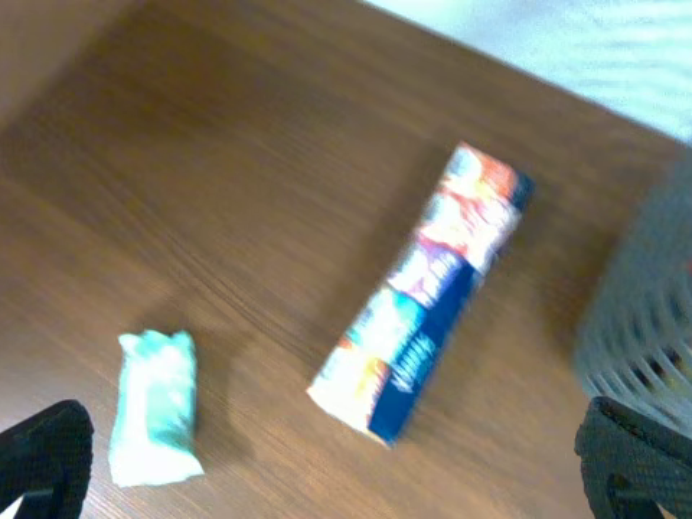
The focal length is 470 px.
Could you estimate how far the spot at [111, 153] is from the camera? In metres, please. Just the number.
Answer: 0.504
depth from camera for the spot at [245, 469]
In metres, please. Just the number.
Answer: 0.381
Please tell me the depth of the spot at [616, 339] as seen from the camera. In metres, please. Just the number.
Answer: 0.306
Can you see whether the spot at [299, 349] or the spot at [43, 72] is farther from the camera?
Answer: spot at [43, 72]
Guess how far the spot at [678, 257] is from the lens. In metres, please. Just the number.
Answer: 0.246
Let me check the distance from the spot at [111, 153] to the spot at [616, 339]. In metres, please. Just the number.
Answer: 0.503
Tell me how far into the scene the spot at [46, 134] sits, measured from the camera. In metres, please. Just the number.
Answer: 0.515
